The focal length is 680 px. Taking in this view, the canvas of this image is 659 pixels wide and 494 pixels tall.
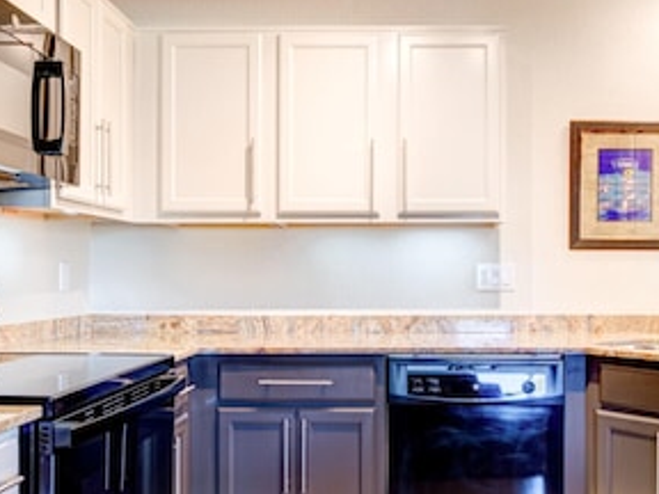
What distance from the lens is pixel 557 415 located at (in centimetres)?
237

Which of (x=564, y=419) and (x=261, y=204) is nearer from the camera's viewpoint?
(x=564, y=419)

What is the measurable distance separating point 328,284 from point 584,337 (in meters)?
1.17

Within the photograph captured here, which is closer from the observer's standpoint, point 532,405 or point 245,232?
point 532,405

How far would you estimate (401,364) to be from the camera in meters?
2.47

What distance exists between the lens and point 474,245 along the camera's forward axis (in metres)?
3.02

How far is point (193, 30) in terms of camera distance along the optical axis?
2979mm

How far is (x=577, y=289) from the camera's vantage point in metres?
2.94

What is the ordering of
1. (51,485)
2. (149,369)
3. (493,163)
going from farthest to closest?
1. (493,163)
2. (149,369)
3. (51,485)

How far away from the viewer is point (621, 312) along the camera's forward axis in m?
2.89

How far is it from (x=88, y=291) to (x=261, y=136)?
111 centimetres

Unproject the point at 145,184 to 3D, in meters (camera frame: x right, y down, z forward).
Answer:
(-0.73, -0.25, 3.03)

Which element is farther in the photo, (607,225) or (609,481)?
(607,225)

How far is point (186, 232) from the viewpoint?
327 cm

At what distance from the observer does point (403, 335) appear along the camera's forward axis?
3016 mm

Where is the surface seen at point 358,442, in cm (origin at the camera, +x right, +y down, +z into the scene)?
(11, 71, 248)

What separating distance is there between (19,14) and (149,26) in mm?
1225

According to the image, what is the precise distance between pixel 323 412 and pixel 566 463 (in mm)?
908

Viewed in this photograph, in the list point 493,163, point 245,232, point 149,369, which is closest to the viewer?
point 149,369

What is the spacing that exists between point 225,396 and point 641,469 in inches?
59.5

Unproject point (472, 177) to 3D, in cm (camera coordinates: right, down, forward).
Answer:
(59, -28, 274)

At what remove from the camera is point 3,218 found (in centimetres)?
273

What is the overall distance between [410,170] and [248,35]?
85 centimetres
